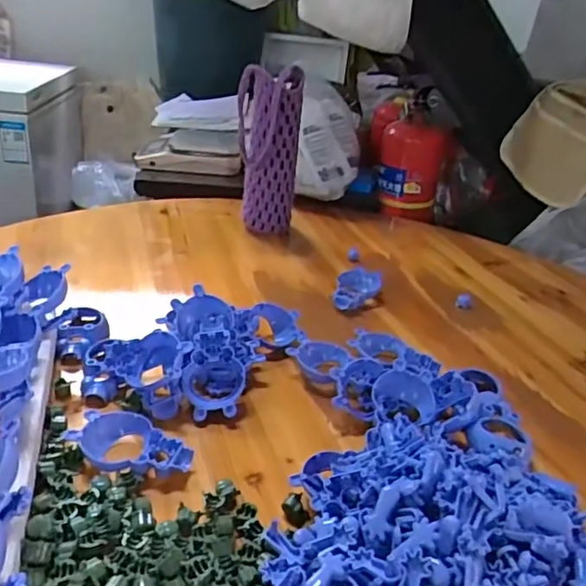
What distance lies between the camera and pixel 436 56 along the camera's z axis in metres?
1.319

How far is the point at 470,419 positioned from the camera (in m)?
0.519

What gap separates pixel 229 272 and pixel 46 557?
516mm

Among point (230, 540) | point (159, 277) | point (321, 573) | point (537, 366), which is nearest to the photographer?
point (321, 573)

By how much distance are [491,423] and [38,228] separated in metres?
0.777

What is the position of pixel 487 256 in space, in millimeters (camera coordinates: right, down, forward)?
(377, -71, 1111)

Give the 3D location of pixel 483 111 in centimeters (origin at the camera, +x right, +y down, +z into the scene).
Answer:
(41.8, -39.9, 125.9)

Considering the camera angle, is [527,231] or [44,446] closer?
[44,446]

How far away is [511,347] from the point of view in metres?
0.742

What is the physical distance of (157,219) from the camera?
103.0 cm

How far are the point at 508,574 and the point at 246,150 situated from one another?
2.571 feet

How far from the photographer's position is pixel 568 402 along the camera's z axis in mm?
637

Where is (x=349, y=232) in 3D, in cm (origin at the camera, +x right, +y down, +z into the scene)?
(10.5, -11.3, 106.9)

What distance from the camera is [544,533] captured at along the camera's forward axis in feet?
1.258

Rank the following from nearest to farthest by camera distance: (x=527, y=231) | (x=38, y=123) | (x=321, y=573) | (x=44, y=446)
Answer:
(x=321, y=573), (x=44, y=446), (x=527, y=231), (x=38, y=123)

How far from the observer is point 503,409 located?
22.64 inches

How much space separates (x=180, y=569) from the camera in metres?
0.381

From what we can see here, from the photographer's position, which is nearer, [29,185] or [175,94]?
[29,185]

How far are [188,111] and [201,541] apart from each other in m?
1.482

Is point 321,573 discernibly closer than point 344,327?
Yes

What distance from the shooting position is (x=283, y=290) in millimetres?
826

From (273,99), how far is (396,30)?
1.053 feet

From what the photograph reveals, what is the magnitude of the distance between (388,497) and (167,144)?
40.39 inches
